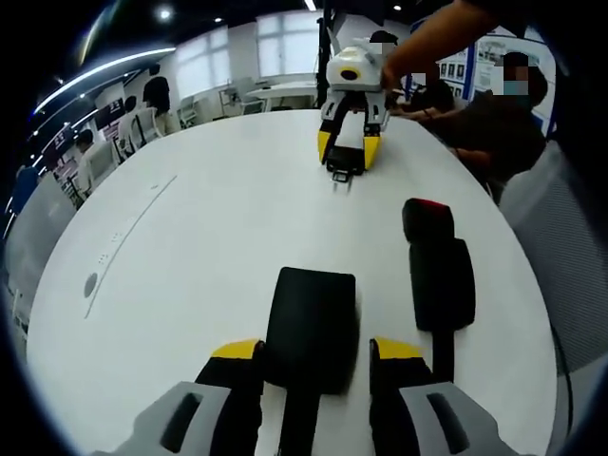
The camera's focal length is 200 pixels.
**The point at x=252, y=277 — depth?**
16 cm

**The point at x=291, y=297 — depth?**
12 cm

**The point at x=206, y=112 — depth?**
299 cm

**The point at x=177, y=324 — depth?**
13 cm

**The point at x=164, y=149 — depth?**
47 cm

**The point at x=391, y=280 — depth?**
15 cm

